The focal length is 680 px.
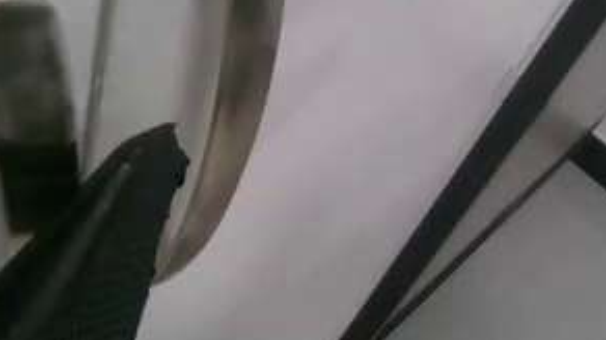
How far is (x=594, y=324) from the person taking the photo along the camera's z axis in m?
1.15

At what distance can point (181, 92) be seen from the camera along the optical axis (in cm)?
17.8

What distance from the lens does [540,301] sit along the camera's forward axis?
113.8 cm

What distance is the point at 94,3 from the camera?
13.9 centimetres
